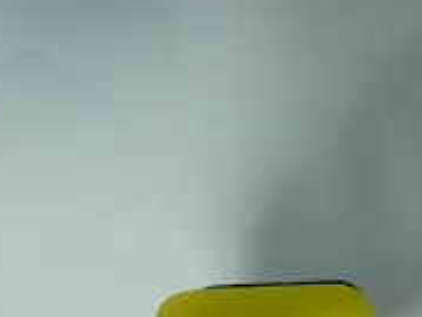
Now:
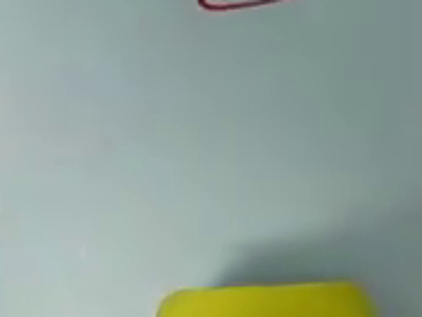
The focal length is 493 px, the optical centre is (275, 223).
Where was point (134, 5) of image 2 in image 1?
out of view
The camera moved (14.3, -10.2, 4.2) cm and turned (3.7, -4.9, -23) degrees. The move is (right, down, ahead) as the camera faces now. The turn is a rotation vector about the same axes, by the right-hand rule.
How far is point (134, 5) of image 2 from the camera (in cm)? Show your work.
In image 1: out of view, so can't triangulate
Estimated depth ≈ 15.0 cm
